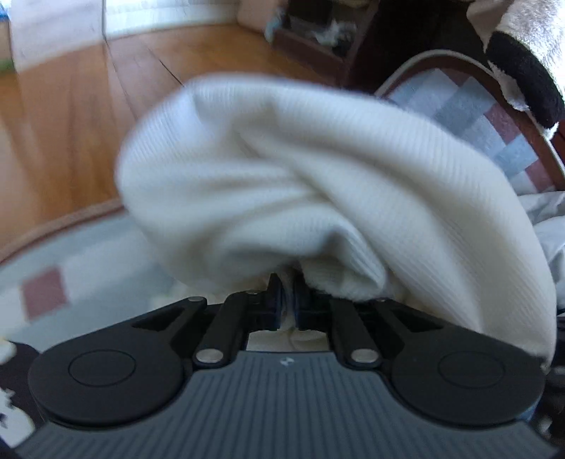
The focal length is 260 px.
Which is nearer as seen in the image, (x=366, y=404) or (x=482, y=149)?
(x=366, y=404)

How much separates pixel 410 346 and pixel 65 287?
26.9cm

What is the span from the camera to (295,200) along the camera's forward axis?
0.327ft

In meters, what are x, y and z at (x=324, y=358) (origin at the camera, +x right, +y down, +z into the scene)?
(0.010, 0.036, 0.067)

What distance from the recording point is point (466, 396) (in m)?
0.044

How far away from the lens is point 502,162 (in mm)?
332

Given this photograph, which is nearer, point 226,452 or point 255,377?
point 226,452

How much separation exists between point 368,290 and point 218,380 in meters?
0.065

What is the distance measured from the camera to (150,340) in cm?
6.8

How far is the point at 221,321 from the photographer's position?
8.4 cm

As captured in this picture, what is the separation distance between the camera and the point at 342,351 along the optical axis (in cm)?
6.9

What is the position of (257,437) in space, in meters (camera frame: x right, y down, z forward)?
(-0.006, 0.042, 0.041)

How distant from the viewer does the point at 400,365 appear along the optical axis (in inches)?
2.36

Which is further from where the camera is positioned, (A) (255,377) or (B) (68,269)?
(B) (68,269)

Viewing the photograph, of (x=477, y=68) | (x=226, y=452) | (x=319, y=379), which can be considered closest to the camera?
(x=226, y=452)

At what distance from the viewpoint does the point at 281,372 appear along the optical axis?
61 mm

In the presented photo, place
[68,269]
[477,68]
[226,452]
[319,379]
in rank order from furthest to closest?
[477,68] > [68,269] > [319,379] > [226,452]

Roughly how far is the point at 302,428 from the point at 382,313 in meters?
0.056

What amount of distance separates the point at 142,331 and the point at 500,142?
20.09 inches

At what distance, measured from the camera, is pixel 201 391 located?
52mm

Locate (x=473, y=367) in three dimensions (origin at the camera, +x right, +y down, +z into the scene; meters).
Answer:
(0.052, 0.039, 0.053)

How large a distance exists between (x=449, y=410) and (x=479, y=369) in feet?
0.064
